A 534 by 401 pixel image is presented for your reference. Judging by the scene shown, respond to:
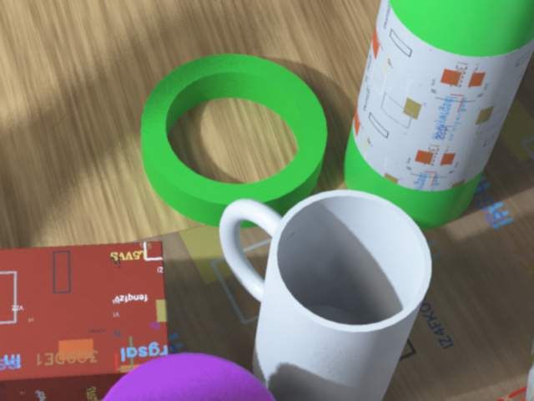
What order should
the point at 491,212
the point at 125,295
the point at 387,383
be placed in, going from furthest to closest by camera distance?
the point at 491,212, the point at 387,383, the point at 125,295

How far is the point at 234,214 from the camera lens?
0.556 meters

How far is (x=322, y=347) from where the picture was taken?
514mm

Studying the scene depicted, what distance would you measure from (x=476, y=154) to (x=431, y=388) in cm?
12.1

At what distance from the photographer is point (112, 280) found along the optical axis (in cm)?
54.5

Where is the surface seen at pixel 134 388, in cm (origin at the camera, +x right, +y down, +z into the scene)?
(-5.4, 7.7, 48.9)

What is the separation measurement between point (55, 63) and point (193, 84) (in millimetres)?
88

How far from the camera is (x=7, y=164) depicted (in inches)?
25.96

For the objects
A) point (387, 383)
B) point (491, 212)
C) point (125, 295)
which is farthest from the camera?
point (491, 212)

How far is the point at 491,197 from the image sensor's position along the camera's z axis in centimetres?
67.4

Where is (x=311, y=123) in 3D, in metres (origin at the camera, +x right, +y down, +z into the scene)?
(0.025, -0.043, 0.661)

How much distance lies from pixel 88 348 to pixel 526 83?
334 millimetres

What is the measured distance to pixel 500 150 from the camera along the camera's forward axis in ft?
2.271

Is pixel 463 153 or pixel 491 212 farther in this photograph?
pixel 491 212

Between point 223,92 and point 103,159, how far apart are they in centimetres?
8.1

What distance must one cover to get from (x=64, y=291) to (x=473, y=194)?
0.244m

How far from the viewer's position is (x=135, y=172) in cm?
66.3

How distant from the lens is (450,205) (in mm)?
643

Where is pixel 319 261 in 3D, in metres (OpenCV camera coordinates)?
(0.026, 0.030, 0.583)

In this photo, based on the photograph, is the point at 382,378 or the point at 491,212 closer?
the point at 382,378

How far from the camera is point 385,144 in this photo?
60.6cm

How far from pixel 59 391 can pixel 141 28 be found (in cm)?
26.6
